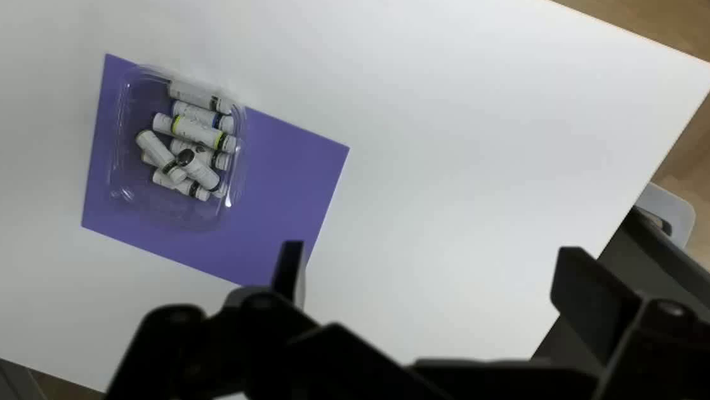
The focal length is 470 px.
is there a purple mat here
Yes
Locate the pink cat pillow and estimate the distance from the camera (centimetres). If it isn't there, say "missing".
missing
Where in the image do you see a white table, and how far from the camera (in centimetres)? If it isn't there, say "missing".
(445, 135), 59.2cm
The surface at (13, 248) is further than the surface at (523, 152) by how much?
The surface at (13, 248) is farther from the camera than the surface at (523, 152) by 10.4cm.
